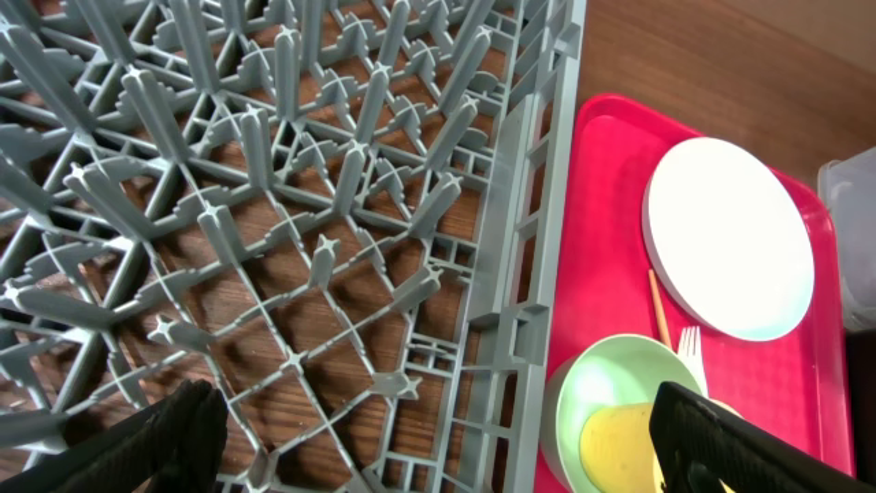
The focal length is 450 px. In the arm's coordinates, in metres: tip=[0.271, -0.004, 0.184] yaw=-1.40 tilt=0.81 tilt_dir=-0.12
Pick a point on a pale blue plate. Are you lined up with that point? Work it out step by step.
Pale blue plate: pixel (724, 240)
Where the gripper would land if it went straight down: (345, 394)
Offset right in the image ≈ 0.330 m
Offset up in the image ≈ 0.133 m
Image right, in the arm's axes = (cos(yaw), sin(yaw)) = (cos(-1.40), sin(-1.40)) = (0.170, -0.985)
Image up, in the arm's axes = (-sin(yaw), cos(yaw)) = (0.985, 0.170)
Move = offset right × image right + offset up × image up = 0.330 × (0.170, -0.985) + 0.133 × (0.985, 0.170) = (0.187, -0.302) m
Target = tip + move = (0.271, -0.004) + (0.187, -0.302) = (0.458, -0.306) m
Length of the move = √(0.187² + (-0.302)²) = 0.355 m
Lined up (within 0.02 m)? 0.355 ≥ 0.02, so no
